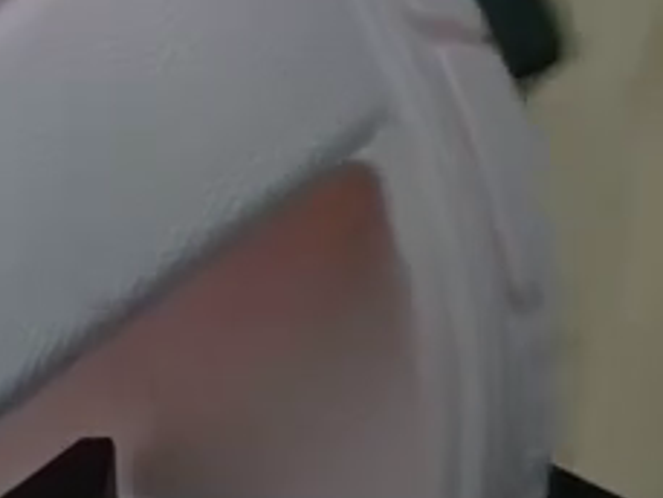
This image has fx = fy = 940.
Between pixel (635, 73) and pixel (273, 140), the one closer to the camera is pixel (273, 140).
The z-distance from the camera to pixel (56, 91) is 7.5 cm.
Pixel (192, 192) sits 7.4 cm from the camera.
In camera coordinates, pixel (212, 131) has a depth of 7.3 cm.
